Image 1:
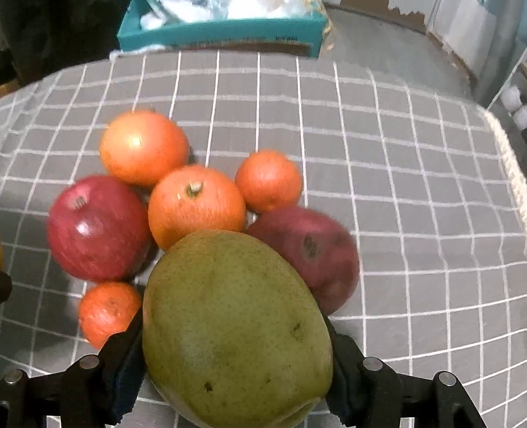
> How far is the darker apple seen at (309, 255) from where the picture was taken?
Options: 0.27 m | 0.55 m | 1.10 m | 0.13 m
0.13 m
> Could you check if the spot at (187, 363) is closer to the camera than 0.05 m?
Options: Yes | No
No
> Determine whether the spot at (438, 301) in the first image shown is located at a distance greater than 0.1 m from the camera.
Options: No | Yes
Yes
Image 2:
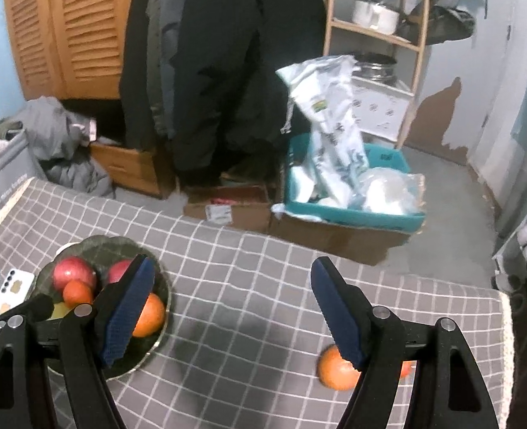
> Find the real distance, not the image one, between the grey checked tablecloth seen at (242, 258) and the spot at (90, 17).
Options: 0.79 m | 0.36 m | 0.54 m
0.79 m
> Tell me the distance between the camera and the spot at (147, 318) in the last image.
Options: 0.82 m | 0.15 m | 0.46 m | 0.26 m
0.26 m
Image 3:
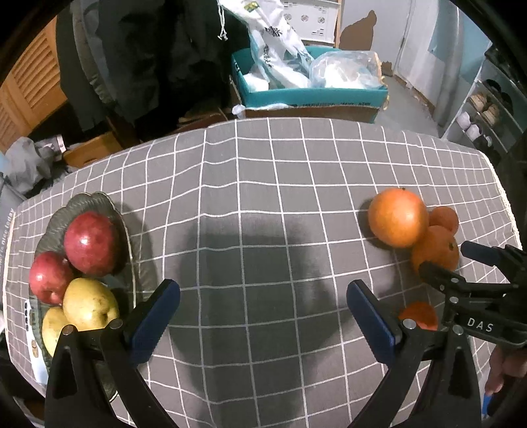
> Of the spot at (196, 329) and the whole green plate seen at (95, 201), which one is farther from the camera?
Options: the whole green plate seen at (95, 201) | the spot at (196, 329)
the whole green plate seen at (95, 201)
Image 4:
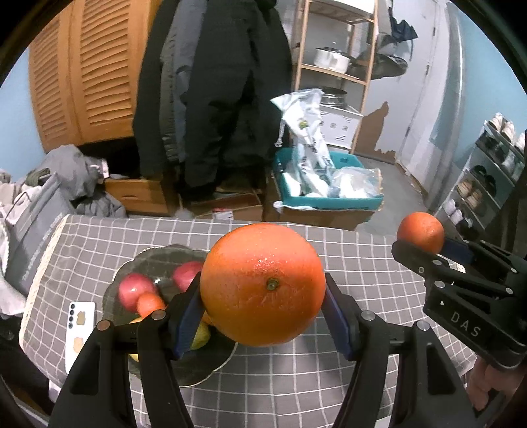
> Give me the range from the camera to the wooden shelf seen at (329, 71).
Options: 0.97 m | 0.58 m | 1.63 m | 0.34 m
0.58 m
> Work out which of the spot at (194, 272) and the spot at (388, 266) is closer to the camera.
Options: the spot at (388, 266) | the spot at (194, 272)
the spot at (194, 272)
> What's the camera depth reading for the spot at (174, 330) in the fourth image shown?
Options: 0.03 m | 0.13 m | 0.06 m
0.06 m
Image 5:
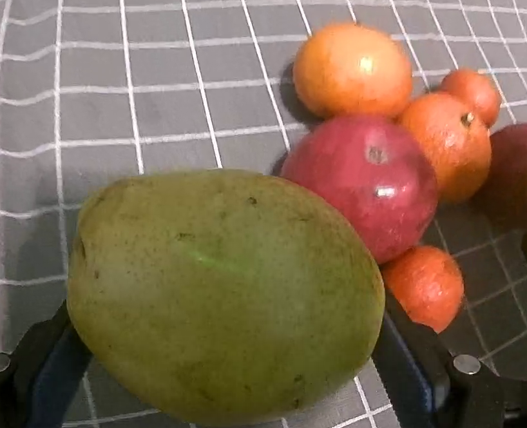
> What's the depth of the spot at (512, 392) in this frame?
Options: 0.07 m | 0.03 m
0.07 m
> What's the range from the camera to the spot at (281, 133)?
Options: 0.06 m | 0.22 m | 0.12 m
0.22 m
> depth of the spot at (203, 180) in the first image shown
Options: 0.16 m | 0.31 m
0.16 m
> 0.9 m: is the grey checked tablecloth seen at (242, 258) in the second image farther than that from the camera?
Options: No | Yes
No
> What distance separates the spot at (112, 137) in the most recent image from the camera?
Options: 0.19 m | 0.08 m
0.19 m
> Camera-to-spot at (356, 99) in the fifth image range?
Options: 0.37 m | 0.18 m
0.18 m
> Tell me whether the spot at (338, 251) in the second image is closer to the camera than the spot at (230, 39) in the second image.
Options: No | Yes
No
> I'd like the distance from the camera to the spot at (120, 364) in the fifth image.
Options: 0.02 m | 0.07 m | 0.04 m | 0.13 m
0.07 m
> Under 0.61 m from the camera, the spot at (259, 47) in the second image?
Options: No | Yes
Yes
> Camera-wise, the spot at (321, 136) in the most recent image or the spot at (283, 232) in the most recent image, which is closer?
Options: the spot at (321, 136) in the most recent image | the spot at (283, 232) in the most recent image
the spot at (283, 232) in the most recent image
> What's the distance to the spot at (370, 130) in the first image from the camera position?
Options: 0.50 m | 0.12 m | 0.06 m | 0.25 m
0.25 m
